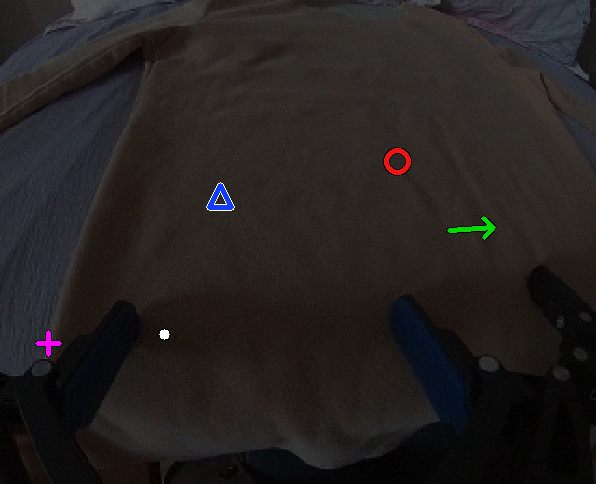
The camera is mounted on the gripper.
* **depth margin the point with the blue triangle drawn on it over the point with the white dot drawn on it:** 3.5 centimetres.
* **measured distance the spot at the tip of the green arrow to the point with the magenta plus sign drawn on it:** 22.1 centimetres.
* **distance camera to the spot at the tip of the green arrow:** 14.4 centimetres.
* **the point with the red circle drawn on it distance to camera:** 16.1 centimetres.
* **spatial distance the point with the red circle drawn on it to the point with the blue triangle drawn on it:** 9.7 centimetres.
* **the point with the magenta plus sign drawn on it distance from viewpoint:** 8.8 centimetres.
